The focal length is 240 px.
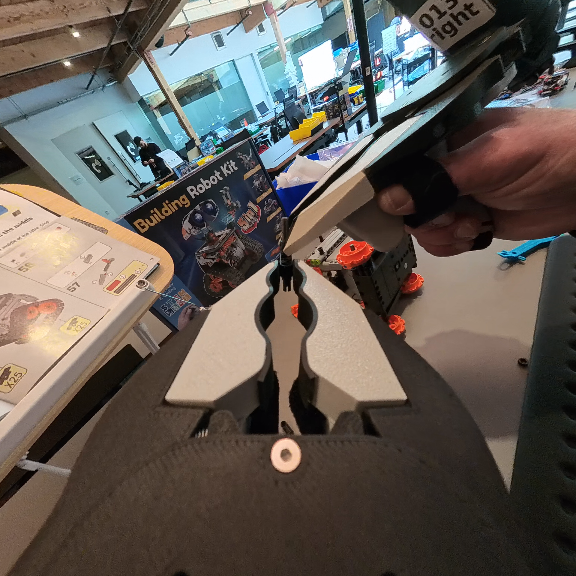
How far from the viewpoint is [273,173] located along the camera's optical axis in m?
2.29

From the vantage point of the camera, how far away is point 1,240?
0.26 metres

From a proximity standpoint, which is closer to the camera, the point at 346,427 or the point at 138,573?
the point at 138,573

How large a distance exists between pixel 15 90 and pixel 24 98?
15.68 inches

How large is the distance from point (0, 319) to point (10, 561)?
12.15 inches

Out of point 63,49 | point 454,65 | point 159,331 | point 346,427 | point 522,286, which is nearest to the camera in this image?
point 346,427

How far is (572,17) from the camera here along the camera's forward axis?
1.23 meters

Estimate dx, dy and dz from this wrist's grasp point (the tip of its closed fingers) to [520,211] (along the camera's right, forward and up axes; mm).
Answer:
(152, 7, 35)

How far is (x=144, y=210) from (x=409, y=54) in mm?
6019

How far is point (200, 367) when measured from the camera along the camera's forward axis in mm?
72

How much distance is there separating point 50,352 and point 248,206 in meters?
0.35

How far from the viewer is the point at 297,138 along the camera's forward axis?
2661 millimetres

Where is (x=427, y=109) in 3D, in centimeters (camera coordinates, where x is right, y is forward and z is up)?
(7.2, 12.6, 9.3)

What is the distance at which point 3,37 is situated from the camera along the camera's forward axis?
10.465ft

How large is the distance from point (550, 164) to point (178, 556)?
0.21 metres

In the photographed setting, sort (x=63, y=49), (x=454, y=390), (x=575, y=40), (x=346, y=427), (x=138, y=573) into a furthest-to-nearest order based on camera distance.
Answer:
(x=63, y=49) → (x=575, y=40) → (x=454, y=390) → (x=346, y=427) → (x=138, y=573)

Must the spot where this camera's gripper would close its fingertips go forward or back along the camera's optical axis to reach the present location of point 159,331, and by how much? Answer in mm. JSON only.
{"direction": "forward", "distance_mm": 368}

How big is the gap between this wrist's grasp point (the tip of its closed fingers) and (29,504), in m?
0.50

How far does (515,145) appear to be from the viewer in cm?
12.4

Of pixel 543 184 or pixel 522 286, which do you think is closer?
pixel 543 184

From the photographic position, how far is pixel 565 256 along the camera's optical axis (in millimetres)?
277

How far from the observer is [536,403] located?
0.653ft

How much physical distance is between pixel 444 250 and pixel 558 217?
63mm

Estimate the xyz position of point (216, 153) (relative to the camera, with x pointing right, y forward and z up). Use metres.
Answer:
(-1.346, 4.528, 2.521)

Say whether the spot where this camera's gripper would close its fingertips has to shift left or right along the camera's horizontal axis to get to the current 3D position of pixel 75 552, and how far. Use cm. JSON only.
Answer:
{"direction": "left", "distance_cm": 3.4}

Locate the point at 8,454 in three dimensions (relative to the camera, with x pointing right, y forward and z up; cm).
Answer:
(-20.3, 17.6, -12.1)

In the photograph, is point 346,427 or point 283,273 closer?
point 346,427
